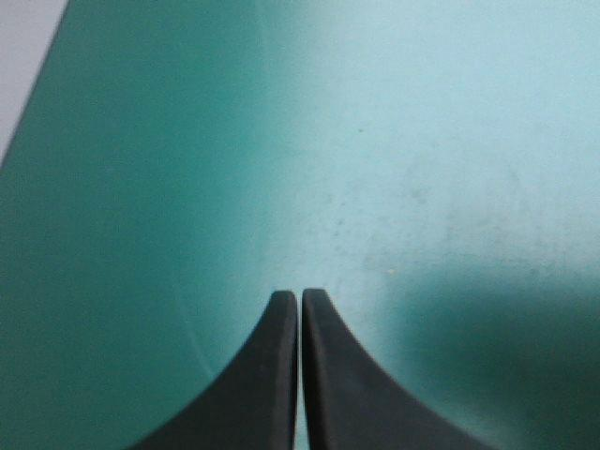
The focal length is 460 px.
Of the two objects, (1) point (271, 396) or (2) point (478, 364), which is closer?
(1) point (271, 396)

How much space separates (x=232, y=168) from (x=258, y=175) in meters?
0.02

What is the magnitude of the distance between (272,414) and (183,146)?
1.041 feet

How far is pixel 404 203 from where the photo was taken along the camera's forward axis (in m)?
0.38

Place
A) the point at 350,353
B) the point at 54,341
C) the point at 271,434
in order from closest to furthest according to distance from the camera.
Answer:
the point at 271,434, the point at 350,353, the point at 54,341

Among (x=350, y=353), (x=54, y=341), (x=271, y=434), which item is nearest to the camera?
(x=271, y=434)

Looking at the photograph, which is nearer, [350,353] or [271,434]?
[271,434]

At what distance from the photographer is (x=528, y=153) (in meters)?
0.41

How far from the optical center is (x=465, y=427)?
13.51 inches

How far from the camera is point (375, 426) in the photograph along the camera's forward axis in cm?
6.3

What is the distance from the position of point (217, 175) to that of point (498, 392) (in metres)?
0.27

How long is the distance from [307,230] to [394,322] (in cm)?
9.6

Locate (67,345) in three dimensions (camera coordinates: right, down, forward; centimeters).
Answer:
(-15.4, 9.7, 31.5)

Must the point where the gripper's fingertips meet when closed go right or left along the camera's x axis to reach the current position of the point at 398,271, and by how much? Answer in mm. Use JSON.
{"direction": "right", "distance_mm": 79}

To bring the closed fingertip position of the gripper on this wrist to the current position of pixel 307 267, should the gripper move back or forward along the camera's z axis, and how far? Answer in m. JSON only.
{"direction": "forward", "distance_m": 0.233}

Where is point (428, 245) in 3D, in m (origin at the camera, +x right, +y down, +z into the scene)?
(0.106, 0.035, 0.373)

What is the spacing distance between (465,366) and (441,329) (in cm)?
3.2

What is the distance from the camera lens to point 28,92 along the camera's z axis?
355 millimetres

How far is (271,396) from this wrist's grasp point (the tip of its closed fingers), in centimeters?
4.9

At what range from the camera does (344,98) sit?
0.39 metres

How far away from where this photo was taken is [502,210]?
390 mm

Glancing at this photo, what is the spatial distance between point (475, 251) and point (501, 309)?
49 millimetres

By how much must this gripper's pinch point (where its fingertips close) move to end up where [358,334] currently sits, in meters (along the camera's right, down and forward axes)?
(0.045, 0.067, 0.227)

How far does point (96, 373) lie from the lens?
314 millimetres

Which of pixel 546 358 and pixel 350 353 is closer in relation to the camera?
pixel 350 353

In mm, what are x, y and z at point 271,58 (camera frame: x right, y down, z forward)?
(-21, -122, 394)

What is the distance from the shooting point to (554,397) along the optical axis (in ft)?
1.18
